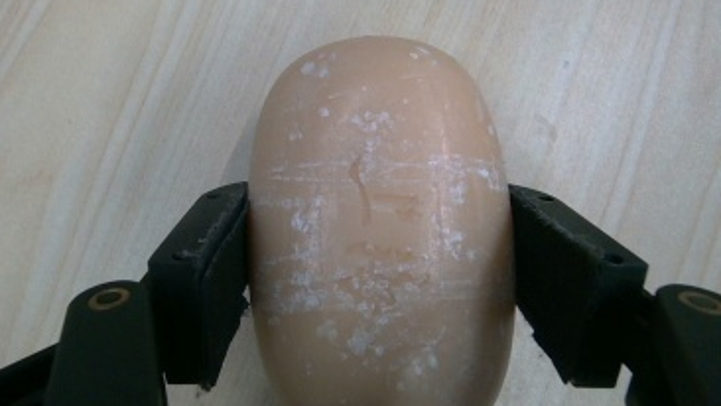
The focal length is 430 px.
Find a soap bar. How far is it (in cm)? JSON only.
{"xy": [381, 249], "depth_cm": 7.5}
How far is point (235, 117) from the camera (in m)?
0.13
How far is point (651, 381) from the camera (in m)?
0.06
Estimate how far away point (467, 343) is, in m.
0.08
